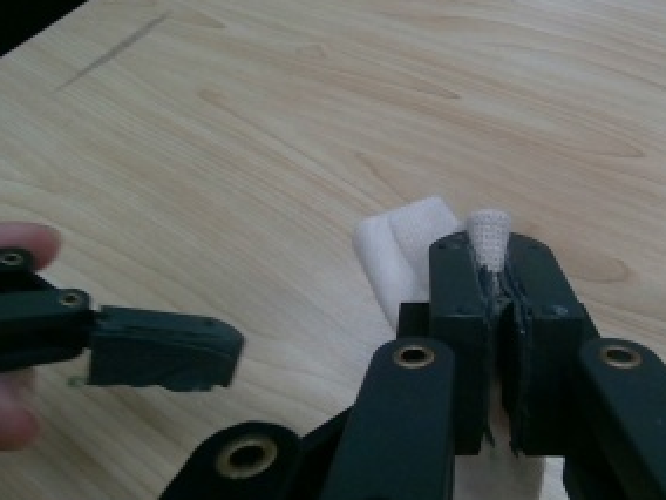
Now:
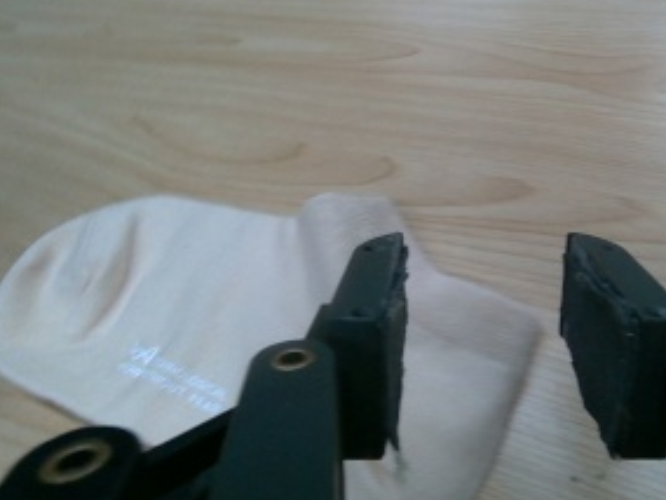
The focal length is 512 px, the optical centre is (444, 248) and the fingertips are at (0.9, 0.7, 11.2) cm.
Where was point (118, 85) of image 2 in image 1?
[338, 115]
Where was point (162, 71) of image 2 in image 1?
[383, 111]
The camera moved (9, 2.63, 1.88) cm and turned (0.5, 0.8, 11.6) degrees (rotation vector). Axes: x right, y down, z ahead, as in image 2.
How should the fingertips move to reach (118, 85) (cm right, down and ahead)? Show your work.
In image 1: (338, 115)
Lens distortion: small
Without the rotation = (338, 115) rotated by (-0.5, -0.8, -11.6) degrees = (307, 144)
Disparity in x = 307 - 118 = 189 px
Pixels from centre = 307 - 444 = -137 px
Depth = (focal length * move right - pixels from centre * move ahead) / disparity = (512 * 9 - (-137) * 1.88) / 189 = (4608 - (-257.56)) / 189 = 4865.56 / 189 = 25.7 cm
Right of the camera: about -16.5 cm
Down from the camera: about -8.3 cm
Offset = (right, down, depth) - fingertips = (-16.5, -8.3, 25.7) - (0.9, 0.7, 11.2) = (-17.4, -9.0, 14.5) cm
Would the fingertips close on that exact spot? no
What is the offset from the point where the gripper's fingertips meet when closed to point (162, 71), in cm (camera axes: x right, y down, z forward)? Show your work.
In image 1: (383, 111)
Lens distortion: small
Without the rotation = (383, 111) rotated by (-0.5, -0.8, -11.6) degrees = (350, 131)
Disparity in x = 350 - 162 = 188 px
Pixels from centre = 350 - 444 = -94 px
Depth = (focal length * move right - pixels from centre * move ahead) / disparity = (512 * 9 - (-94) * 1.88) / 188 = (4608 - (-176.72)) / 188 = 4784.72 / 188 = 25.5 cm
Right of the camera: about -14.2 cm
Down from the camera: about -8.9 cm
Offset = (right, down, depth) - fingertips = (-14.2, -8.9, 25.5) - (0.9, 0.7, 11.2) = (-15.1, -9.6, 14.3) cm
Would the fingertips close on that exact spot? no
